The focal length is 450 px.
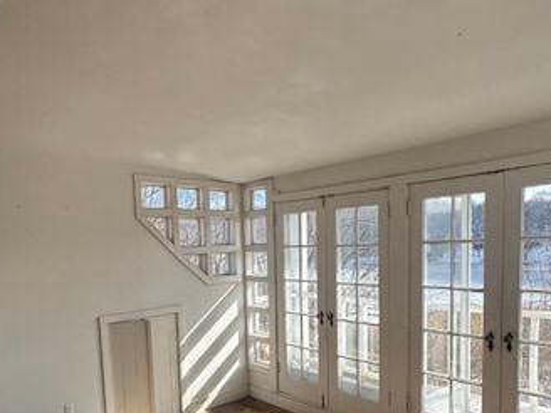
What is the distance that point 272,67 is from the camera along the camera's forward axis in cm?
231

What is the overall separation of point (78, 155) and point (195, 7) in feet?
7.65

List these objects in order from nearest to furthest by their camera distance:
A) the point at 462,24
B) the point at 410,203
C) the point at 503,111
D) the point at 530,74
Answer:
the point at 462,24 < the point at 530,74 < the point at 503,111 < the point at 410,203

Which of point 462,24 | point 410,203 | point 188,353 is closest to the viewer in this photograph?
point 462,24

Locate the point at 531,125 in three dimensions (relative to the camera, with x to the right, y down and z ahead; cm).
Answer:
(156, -46, 313)

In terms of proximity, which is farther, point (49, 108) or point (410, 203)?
point (410, 203)

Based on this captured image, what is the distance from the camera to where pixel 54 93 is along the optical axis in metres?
2.51

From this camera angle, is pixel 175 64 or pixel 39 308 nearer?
pixel 175 64

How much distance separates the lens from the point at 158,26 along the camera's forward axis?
191 centimetres

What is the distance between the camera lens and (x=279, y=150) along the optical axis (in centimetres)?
379

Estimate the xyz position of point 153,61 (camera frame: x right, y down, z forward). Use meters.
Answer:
(-0.58, -0.66, 2.20)

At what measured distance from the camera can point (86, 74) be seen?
2.31 meters

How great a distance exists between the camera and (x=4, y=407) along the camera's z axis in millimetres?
3051

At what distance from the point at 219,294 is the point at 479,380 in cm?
253

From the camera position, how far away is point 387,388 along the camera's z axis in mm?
3649

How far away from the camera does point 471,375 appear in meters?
3.21

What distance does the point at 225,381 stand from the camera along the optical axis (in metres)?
4.66

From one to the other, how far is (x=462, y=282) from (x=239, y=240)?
2.38 metres

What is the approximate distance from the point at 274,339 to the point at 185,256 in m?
1.30

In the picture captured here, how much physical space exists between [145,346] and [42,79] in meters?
2.54

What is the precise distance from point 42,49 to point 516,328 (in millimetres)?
3146

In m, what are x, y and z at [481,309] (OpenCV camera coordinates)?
(1.39, 0.74, 3.20)

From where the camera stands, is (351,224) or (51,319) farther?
(351,224)
